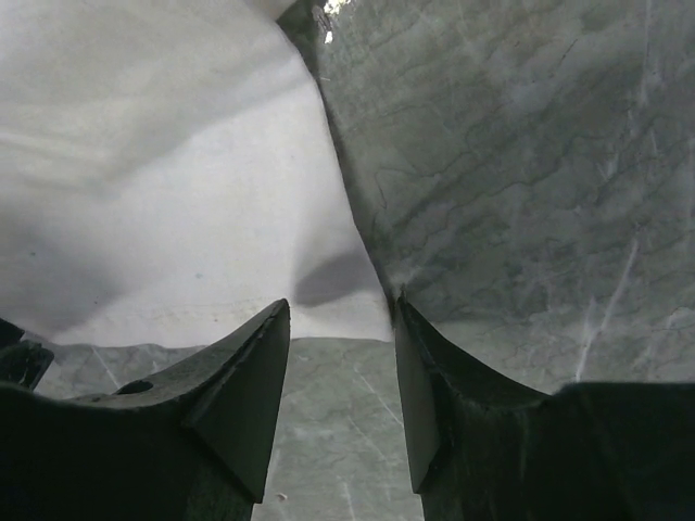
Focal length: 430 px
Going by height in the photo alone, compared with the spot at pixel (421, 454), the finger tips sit higher.
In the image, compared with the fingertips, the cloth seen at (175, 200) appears higher.
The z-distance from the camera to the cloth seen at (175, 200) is 14.8 centimeters.
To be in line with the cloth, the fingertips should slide 5.8 centimeters left.
